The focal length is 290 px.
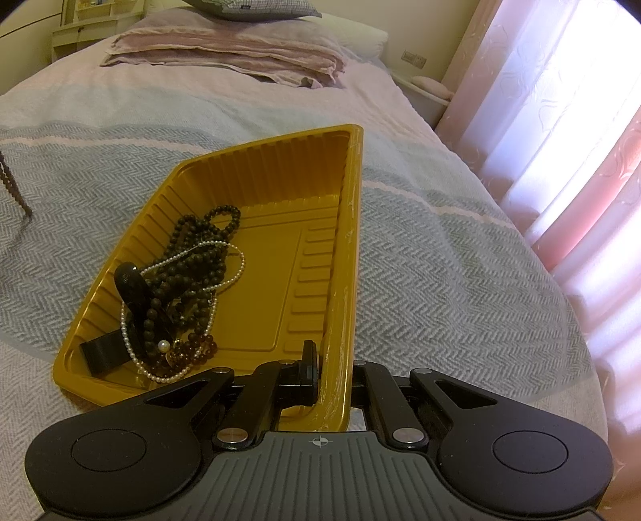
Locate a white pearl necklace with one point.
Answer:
(218, 243)

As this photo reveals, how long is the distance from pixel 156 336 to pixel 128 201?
196mm

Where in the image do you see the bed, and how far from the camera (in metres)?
[440, 273], 0.353 metres

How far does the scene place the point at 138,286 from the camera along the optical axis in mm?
166

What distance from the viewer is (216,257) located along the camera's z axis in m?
0.26

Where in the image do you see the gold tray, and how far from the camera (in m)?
(256, 188), 0.306 m

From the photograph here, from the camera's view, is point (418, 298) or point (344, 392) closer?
point (344, 392)

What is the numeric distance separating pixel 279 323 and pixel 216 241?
0.392 feet

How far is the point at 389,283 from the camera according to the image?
311mm

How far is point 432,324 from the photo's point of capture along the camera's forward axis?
30.2 cm

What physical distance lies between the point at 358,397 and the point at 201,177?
0.967 ft

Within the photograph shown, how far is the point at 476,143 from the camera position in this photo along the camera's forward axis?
4.375 feet

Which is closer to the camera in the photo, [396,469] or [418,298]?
[396,469]

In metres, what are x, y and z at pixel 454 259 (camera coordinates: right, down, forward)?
(0.184, -0.026, 0.385)

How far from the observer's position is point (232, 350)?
191 mm

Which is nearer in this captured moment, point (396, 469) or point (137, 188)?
point (396, 469)

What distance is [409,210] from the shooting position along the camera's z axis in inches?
16.36

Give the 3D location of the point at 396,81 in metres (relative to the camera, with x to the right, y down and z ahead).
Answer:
(0.438, -1.136, 1.431)

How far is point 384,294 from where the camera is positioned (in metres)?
0.30

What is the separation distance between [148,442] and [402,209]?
1.360 feet
